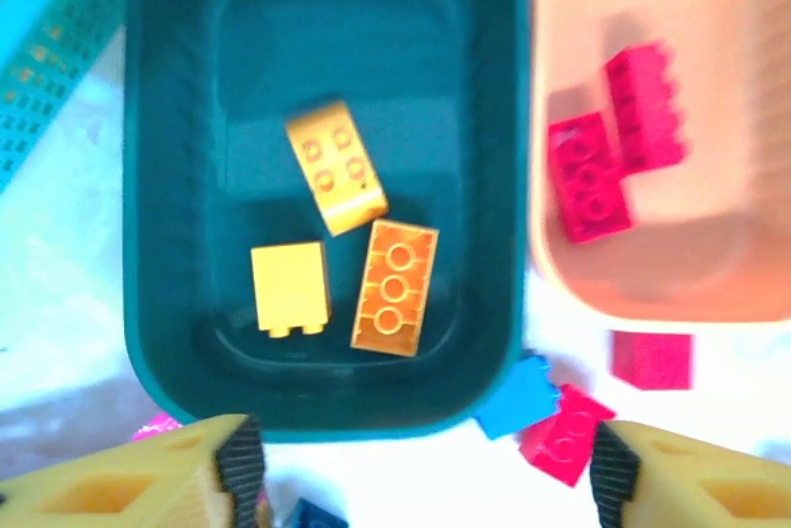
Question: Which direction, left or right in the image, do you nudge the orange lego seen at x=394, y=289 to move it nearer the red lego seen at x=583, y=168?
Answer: right

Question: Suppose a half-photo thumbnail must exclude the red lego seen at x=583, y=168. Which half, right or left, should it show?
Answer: left

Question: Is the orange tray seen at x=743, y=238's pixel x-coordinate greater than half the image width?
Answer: yes

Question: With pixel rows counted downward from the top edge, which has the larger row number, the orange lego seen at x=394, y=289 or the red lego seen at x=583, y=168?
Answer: the orange lego

